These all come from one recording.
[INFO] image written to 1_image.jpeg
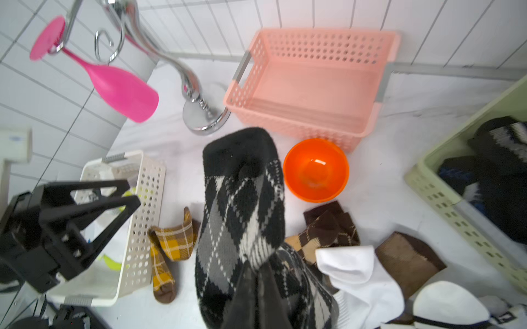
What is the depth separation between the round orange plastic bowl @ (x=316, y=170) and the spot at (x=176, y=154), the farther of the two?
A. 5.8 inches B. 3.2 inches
A.

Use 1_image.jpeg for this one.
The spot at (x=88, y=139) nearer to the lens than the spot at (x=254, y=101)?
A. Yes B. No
B.

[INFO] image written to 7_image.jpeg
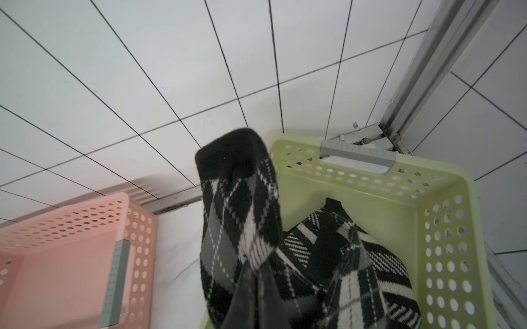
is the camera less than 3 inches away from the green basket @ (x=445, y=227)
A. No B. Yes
A.

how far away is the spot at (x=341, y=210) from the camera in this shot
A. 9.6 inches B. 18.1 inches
A.

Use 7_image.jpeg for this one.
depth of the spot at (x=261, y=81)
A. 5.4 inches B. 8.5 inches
B.

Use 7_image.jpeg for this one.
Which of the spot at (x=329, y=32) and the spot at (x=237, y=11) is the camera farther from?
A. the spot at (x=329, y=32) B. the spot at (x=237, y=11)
A.

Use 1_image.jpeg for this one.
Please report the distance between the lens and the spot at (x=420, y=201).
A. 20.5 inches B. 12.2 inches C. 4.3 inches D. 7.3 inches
B.

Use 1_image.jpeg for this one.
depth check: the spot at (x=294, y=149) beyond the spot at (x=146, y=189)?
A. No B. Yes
A.

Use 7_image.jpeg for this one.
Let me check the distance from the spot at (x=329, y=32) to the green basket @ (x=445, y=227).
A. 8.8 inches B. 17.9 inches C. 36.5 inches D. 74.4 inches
A.

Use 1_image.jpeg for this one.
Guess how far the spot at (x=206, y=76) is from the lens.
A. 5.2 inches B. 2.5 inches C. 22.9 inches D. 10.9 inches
C.

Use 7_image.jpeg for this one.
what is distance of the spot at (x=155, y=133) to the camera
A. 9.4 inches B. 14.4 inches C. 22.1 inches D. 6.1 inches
A.

